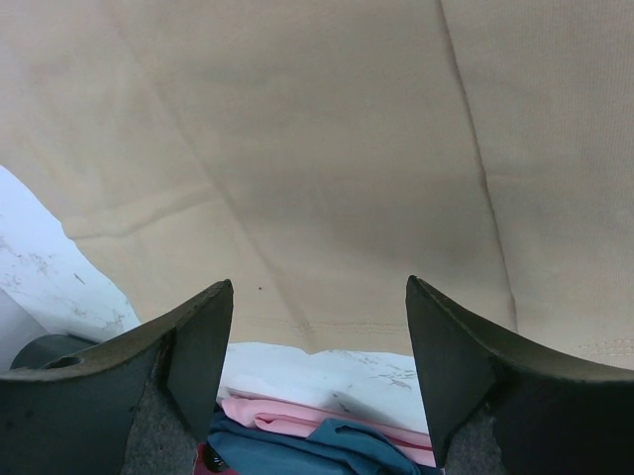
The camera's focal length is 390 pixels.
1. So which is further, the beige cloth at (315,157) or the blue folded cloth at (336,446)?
the blue folded cloth
